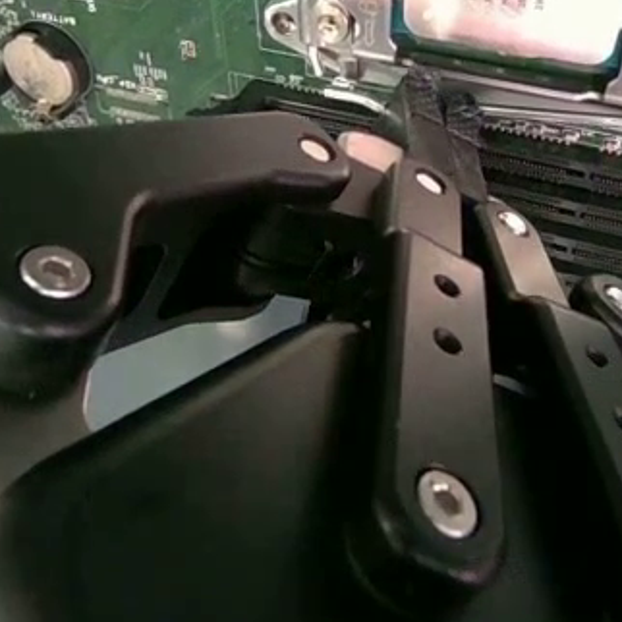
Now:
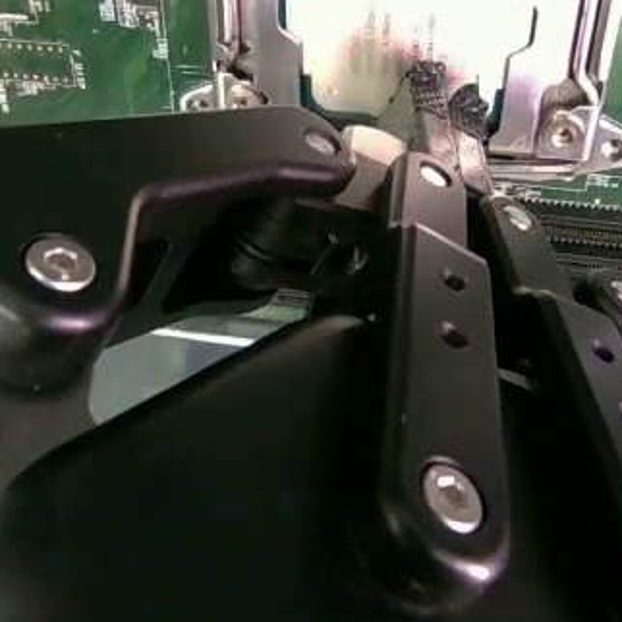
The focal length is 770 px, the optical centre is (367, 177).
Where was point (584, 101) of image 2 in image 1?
out of view
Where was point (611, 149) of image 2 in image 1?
out of view
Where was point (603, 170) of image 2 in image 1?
out of view
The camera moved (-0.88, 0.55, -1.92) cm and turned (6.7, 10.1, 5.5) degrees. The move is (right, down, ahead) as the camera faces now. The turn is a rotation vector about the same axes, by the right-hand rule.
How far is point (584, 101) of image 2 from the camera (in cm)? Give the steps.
Match in image 1: out of view, so can't triangulate
Depth by eye ~ 16.0 cm
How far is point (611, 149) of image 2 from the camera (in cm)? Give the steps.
Match in image 1: out of view, so can't triangulate
Depth by eye ~ 16.9 cm
